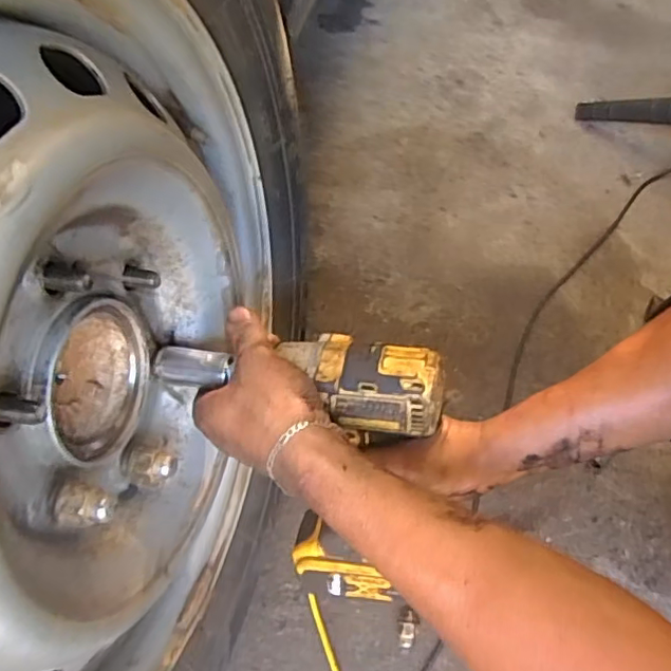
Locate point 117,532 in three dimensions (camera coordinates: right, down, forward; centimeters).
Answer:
(-13.3, 12.6, 39.0)

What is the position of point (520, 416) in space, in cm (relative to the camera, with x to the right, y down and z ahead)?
(13.3, 5.9, 40.3)

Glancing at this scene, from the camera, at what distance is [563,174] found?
3.359 feet

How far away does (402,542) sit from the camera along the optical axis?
298mm

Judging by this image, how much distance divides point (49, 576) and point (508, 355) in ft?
2.038

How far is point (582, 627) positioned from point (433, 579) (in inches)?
2.95

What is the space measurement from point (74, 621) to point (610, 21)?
4.867ft

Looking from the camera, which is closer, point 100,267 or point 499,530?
point 499,530

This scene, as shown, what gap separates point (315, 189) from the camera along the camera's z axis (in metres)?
1.035

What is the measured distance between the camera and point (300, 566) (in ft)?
1.620

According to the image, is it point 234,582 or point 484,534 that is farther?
point 234,582

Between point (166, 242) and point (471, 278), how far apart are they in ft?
1.888

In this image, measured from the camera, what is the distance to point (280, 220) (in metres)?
0.554

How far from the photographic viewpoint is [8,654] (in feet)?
0.896

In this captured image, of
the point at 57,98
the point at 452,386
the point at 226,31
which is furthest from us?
the point at 452,386

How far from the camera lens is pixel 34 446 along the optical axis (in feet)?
1.123

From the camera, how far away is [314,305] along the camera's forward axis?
2.923 ft

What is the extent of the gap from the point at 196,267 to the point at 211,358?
0.065 metres

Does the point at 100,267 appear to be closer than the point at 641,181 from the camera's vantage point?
Yes

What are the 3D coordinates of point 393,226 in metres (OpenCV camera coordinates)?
(0.102, -0.170, 0.977)

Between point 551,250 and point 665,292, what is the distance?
0.183 m

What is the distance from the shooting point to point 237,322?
414mm

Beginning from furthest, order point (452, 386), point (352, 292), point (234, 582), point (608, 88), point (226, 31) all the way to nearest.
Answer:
point (608, 88) > point (352, 292) > point (452, 386) > point (234, 582) > point (226, 31)
